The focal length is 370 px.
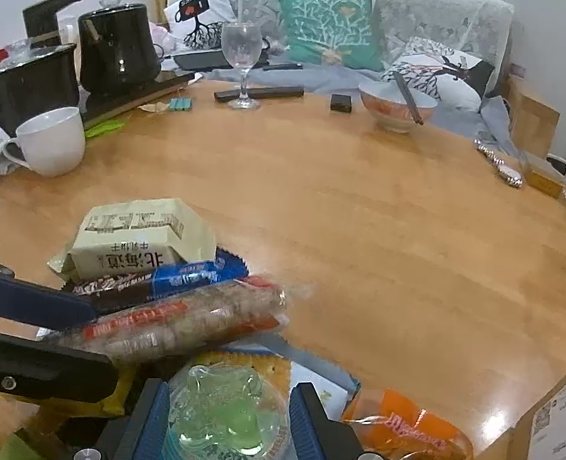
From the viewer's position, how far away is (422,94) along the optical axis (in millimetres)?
510

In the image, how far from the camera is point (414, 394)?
182mm

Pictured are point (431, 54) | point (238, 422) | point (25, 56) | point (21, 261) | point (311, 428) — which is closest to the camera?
point (311, 428)

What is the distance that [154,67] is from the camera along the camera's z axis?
561 millimetres

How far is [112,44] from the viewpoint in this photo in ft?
1.570

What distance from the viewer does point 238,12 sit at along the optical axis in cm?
158.6

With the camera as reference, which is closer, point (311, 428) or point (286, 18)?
point (311, 428)

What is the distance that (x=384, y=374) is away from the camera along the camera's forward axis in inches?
7.55

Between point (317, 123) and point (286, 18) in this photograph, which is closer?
point (317, 123)

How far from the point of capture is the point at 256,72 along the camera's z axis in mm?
1274

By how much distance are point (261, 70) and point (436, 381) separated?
1315mm

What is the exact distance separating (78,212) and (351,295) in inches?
10.00

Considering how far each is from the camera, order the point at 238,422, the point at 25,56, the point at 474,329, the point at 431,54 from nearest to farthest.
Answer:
1. the point at 238,422
2. the point at 474,329
3. the point at 25,56
4. the point at 431,54

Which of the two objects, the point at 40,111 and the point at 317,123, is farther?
the point at 317,123

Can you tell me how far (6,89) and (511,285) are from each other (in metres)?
0.588

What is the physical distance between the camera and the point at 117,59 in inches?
19.66

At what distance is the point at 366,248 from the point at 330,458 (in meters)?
0.218

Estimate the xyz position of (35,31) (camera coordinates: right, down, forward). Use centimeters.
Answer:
(-38.0, -35.9, 44.0)

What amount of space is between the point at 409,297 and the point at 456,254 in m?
0.081

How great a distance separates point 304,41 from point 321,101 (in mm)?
1009

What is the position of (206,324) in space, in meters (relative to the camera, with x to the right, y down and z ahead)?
(-0.030, 0.038, 0.140)

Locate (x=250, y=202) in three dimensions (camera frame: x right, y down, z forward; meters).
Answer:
(-0.029, -0.025, 0.325)

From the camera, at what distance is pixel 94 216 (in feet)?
0.736
